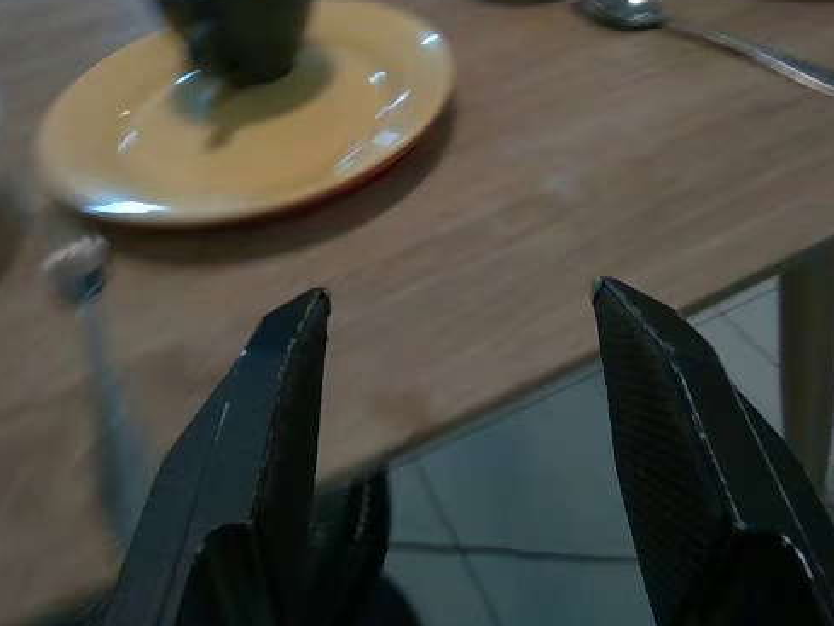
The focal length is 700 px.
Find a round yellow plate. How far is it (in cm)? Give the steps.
Position in the image: (244, 110)
Edge pixels: (36, 162), (454, 71)
Size in pixels = sqrt((454 - 36)^2 + (162 - 71)^2) = 428 px
True size: about 20.2 cm
Depth = focal length * true size / size in pixels = 700 * 20.2 / 428 = 33.0 cm
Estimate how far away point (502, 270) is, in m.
0.257
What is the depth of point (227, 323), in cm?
24.9
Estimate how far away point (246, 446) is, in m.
0.071
